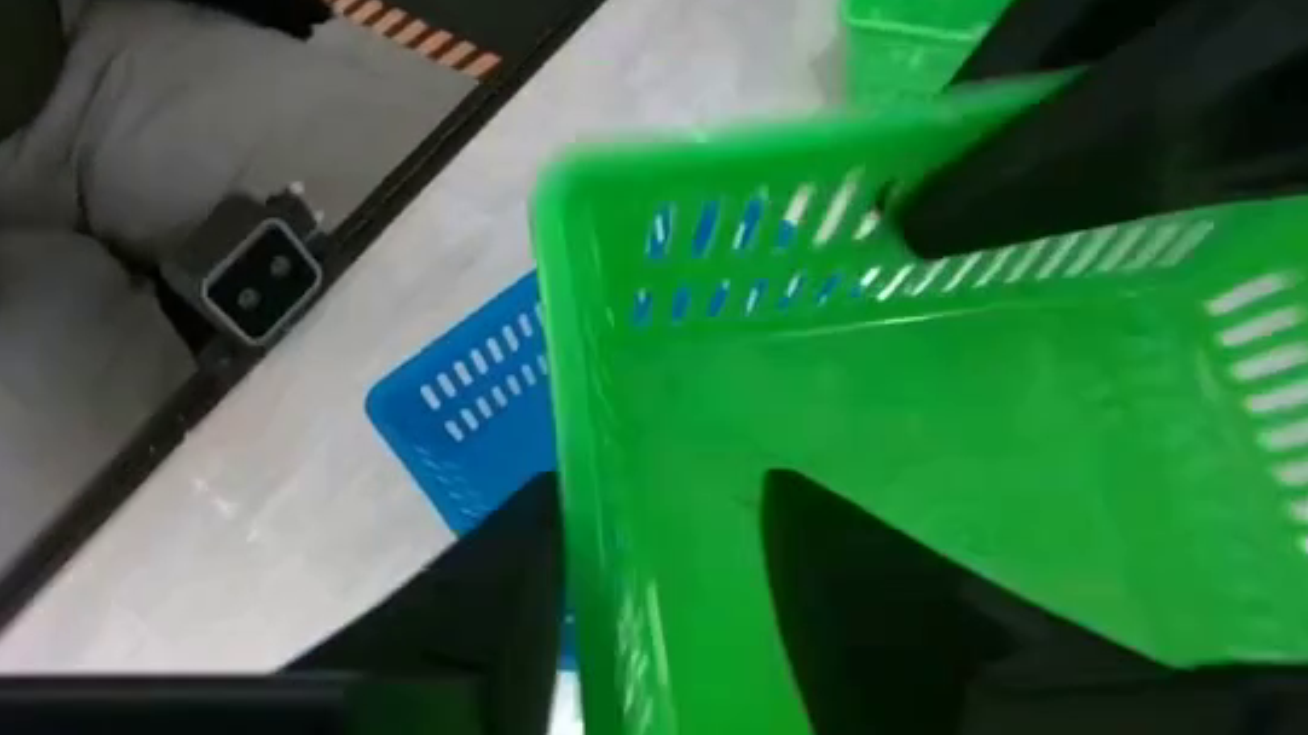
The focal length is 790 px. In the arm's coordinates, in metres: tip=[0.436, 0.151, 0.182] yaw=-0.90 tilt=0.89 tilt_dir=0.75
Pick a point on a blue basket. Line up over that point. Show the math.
Blue basket: at (460, 404)
Going straight down, the gripper lands at: (693, 585)
Gap right in the image ~ -0.081 m
Gap up in the image ~ 0.099 m
Image right, in the arm's axes = (cos(yaw), sin(yaw)) = (cos(-0.90), sin(-0.90)) = (0.622, -0.783)
Image up, in the arm's axes = (-sin(yaw), cos(yaw)) = (0.783, 0.622)
Move = gap right * image right + gap up * image up = -0.081 * (0.622, -0.783) + 0.099 * (0.783, 0.622) = (0.027, 0.125) m
New position = tip + move = (0.436, 0.151) + (0.027, 0.125) = (0.463, 0.276) m
Distance to move = sqrt(0.027**2 + 0.125**2) = 0.128 m
Lined up to begin with (within 0.02 m)? 0.128 >= 0.02, so no
